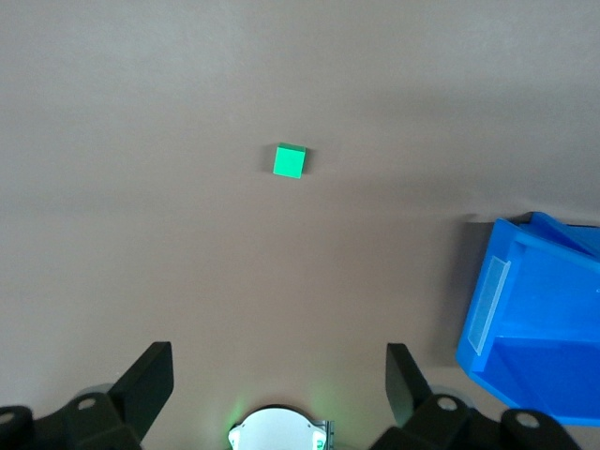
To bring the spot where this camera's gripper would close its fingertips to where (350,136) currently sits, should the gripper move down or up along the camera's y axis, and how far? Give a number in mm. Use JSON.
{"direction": "up", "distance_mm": 182}

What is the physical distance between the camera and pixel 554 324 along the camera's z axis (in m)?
0.576

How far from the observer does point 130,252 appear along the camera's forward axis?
542mm

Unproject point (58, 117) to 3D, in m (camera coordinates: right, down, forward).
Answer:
(-0.317, -0.144, 0.466)

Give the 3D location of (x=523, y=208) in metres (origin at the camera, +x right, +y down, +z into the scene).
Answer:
(0.305, -0.028, 0.499)

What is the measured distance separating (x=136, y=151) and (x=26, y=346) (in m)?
0.423

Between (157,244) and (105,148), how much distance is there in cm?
14.9

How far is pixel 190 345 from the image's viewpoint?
2.004 ft

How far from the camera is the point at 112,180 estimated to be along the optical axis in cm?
49.8

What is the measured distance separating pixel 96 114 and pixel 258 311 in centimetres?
35.9

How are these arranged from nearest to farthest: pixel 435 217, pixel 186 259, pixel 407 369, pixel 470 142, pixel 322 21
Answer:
pixel 407 369 → pixel 322 21 → pixel 470 142 → pixel 435 217 → pixel 186 259

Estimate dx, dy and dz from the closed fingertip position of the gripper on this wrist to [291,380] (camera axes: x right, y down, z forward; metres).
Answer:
(-0.010, 0.203, 0.473)

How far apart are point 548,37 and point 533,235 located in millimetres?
231

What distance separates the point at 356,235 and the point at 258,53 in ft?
0.886

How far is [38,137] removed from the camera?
1.568ft

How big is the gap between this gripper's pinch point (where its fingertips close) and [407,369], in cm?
6.1

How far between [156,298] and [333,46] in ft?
1.469

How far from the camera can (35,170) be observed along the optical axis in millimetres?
496

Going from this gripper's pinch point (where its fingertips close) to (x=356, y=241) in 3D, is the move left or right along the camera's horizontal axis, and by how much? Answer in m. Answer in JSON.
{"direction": "right", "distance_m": 0.088}

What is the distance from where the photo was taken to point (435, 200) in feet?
1.632

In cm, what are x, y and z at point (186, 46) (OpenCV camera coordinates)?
(-13.9, -21.8, 43.0)

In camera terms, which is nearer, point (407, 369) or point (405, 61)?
point (407, 369)

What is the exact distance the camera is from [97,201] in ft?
1.678

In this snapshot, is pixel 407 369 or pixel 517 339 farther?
pixel 517 339

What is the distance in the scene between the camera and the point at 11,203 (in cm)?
51.7

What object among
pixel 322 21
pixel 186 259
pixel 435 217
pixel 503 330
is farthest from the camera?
pixel 503 330

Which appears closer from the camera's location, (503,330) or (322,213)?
(322,213)
